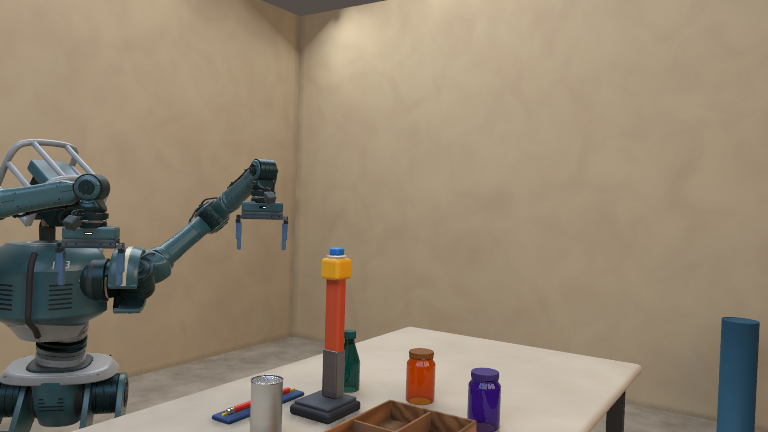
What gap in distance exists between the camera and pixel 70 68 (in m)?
3.83

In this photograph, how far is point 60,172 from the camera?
1507mm

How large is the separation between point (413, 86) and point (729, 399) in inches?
122.78

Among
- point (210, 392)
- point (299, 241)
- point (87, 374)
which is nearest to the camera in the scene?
point (210, 392)

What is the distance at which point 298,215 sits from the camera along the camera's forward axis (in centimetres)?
563.8

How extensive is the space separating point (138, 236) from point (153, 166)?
51.7cm

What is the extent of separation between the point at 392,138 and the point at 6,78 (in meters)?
2.75

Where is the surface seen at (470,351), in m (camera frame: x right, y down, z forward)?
(0.299, 0.468, 2.078)

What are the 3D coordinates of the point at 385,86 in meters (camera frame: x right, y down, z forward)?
(0.013, -1.096, 5.096)

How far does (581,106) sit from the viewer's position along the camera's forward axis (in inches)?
165.40

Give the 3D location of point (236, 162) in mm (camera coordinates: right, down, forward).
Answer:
(-1232, -447, 5027)

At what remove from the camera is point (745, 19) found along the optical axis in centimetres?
366.0

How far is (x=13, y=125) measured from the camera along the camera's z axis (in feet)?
11.68

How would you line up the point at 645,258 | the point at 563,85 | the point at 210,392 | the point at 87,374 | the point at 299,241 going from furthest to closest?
the point at 299,241 → the point at 563,85 → the point at 645,258 → the point at 87,374 → the point at 210,392

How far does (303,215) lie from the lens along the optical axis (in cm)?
560.4

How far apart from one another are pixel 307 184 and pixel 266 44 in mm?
1287

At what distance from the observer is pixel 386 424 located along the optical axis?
135.9 centimetres

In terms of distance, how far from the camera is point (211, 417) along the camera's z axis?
1.39 meters

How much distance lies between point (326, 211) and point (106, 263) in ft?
12.64

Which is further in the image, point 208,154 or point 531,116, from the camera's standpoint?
point 208,154

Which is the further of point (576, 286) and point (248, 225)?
point (248, 225)

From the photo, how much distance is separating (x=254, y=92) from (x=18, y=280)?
3874mm

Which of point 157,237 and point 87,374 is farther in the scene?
point 157,237
